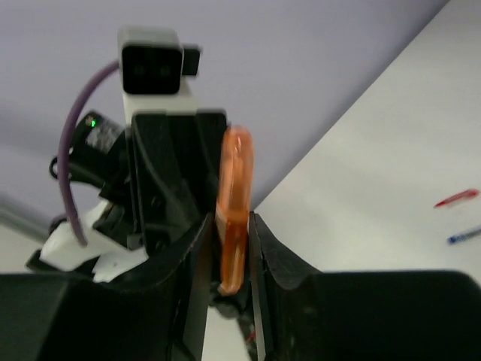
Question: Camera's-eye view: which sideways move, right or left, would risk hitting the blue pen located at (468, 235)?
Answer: Right.

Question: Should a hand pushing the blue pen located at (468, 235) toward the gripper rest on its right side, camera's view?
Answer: Yes.

